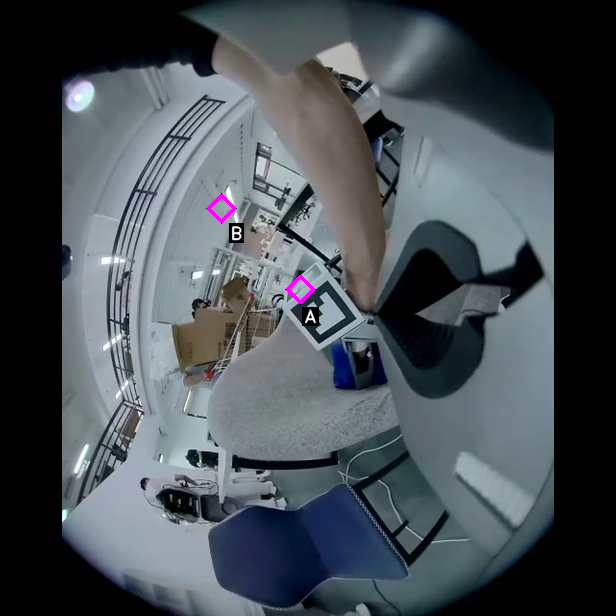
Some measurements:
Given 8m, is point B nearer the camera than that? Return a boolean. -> True
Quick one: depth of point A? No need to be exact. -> 0.16m from the camera.
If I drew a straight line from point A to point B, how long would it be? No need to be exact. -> It comes to 5.76m.
